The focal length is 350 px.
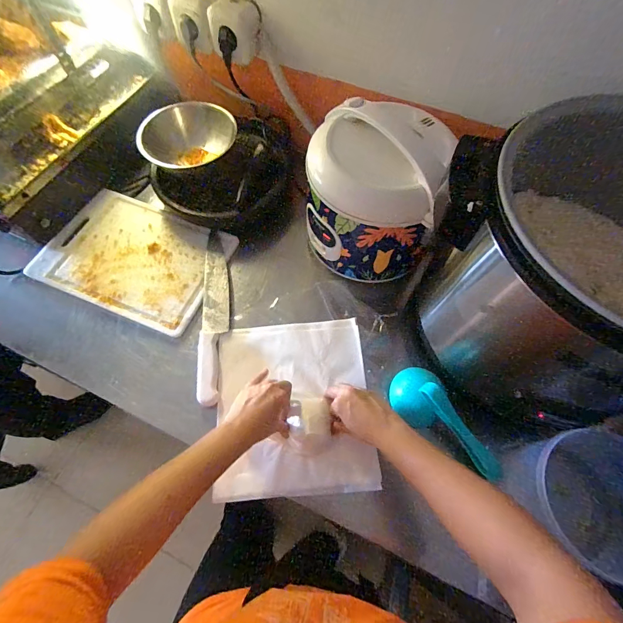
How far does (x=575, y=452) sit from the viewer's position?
0.544 metres

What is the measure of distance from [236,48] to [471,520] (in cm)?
79.3

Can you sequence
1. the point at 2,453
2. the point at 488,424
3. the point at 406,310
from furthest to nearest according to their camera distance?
1. the point at 2,453
2. the point at 406,310
3. the point at 488,424

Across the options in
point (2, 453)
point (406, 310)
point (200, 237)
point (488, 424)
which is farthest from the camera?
point (2, 453)

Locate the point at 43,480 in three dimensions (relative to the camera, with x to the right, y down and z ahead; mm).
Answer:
(-962, 606, 1243)

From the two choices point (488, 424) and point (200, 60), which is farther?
point (200, 60)

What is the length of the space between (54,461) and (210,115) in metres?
1.312

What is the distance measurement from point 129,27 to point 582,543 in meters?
1.205

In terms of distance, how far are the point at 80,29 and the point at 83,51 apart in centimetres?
3.3

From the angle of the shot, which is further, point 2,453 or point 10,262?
point 2,453

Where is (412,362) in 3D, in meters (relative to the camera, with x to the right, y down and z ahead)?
(0.180, 0.091, 0.619)

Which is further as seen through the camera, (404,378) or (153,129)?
(153,129)

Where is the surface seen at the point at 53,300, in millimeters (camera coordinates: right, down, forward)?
(-484, -20, 650)

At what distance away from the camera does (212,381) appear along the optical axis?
57.9 cm

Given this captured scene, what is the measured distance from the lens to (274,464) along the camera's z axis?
1.740 ft

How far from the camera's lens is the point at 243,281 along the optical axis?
686 mm

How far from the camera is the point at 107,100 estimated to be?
0.708 meters

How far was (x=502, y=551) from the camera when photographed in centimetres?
30.3

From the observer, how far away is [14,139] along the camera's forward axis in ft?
1.958

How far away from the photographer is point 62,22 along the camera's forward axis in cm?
58.6

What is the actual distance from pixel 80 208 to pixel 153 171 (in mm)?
181

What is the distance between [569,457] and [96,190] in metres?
1.022

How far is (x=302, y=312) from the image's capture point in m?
0.655
